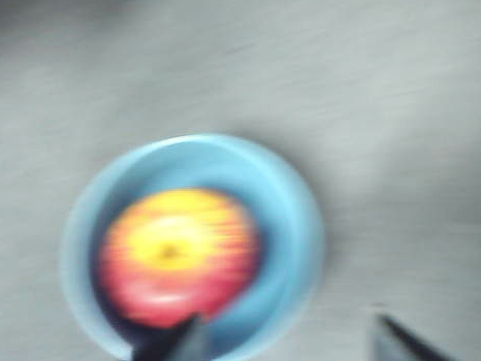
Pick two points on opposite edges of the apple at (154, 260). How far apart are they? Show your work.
Physical size ≈ 8.2 cm
Edge pixels: (97, 270), (258, 243)
Size in pixels = sqrt((258 - 97)^2 + (270 - 243)^2) = 163 px
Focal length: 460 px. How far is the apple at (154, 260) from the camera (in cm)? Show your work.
Depth = focal length * physical size / size in pixels = 460 * 8.2 / 163 = 23.1 cm
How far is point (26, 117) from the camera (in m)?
0.288
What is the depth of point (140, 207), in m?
0.231
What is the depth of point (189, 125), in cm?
29.5
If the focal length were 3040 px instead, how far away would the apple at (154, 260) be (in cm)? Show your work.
Depth = focal length * physical size / size in pixels = 3040 * 8.2 / 163 = 152.9 cm
